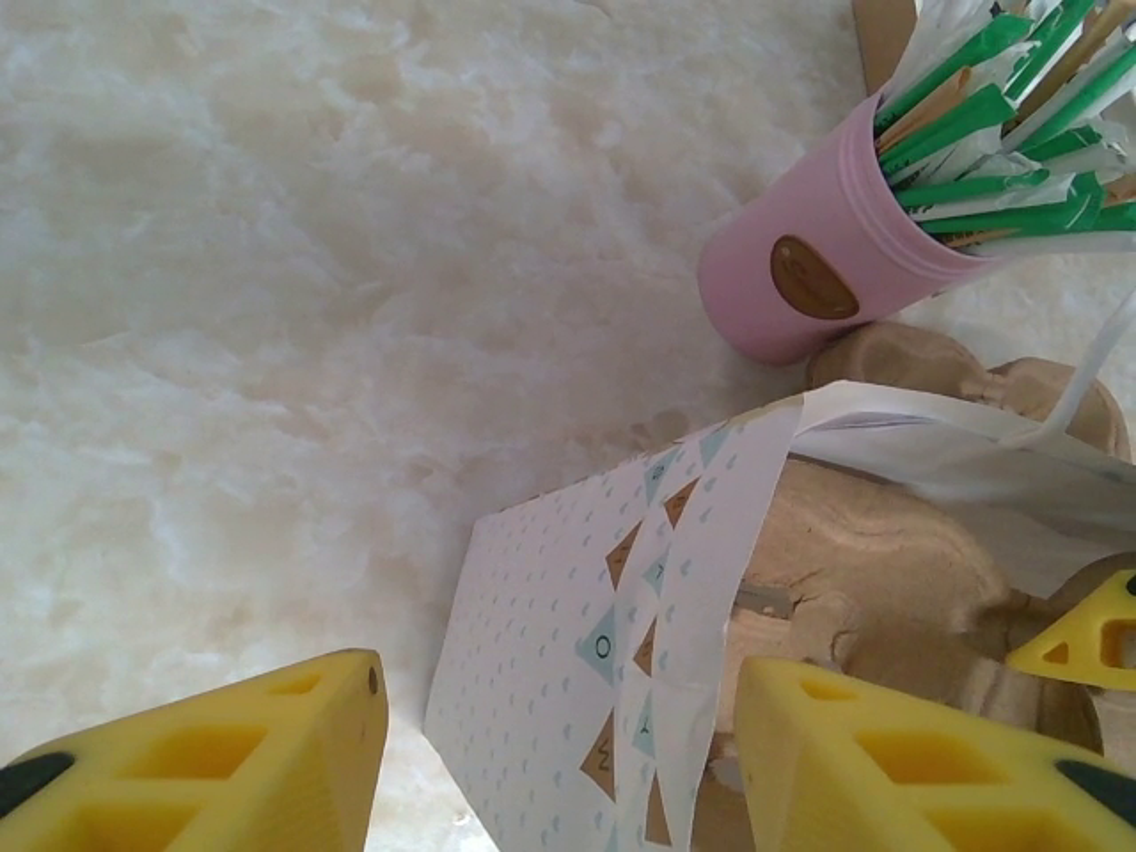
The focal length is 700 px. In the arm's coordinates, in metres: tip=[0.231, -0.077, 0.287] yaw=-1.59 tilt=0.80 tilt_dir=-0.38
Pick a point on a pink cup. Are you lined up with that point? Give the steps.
Pink cup: pixel (822, 258)
Where the gripper would land if it went straight down: (364, 646)
Gap right in the picture ≈ 0.204 m
Gap up in the picture ≈ 0.196 m
Picture right, in the arm's axes = (cos(yaw), sin(yaw)) = (cos(-1.59), sin(-1.59)) = (-0.019, -1.000)
Picture up, in the arm's axes = (-sin(yaw), cos(yaw)) = (1.000, -0.019)
Move = gap right * picture right + gap up * picture up = 0.204 * (-0.019, -1.000) + 0.196 * (1.000, -0.019) = (0.192, -0.208) m
Goal = tip + move = (0.231, -0.077) + (0.192, -0.208) = (0.423, -0.285) m
Length of the move = sqrt(0.192^2 + (-0.208)^2) = 0.283 m
Lined up (within 0.02 m)? 0.283 >= 0.02, so no
